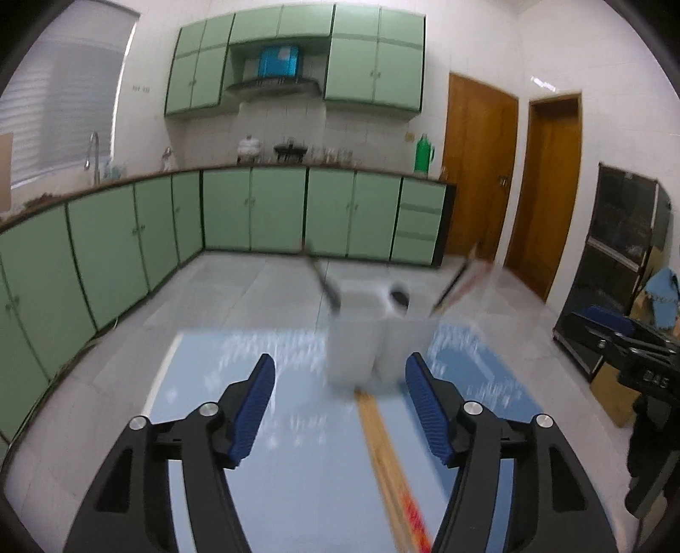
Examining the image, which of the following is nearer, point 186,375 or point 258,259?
point 186,375

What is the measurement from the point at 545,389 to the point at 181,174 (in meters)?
2.73

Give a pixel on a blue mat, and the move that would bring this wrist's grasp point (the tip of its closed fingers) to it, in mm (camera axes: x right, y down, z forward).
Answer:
(297, 446), offset (-49, 146, 127)

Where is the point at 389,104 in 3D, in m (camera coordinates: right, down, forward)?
(0.391, -1.474, 1.669)

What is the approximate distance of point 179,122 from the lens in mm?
1922

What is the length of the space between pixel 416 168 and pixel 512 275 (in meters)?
1.59

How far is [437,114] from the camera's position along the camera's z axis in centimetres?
202.9

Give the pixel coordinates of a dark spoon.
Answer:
(324, 285)

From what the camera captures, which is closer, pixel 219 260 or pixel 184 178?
pixel 184 178

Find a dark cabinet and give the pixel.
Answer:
(616, 264)

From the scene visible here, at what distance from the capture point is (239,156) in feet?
6.52

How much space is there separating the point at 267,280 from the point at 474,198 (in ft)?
7.36

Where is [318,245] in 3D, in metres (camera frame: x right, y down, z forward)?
(-0.175, -0.366, 2.151)

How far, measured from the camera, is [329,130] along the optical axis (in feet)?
7.12

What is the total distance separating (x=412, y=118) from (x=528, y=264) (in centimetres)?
192.9

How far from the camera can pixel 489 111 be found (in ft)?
6.38

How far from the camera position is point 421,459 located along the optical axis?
249 mm

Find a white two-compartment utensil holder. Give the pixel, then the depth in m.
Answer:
(374, 335), 0.315 m

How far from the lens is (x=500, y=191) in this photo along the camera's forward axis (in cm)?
235.0

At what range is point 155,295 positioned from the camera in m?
1.44
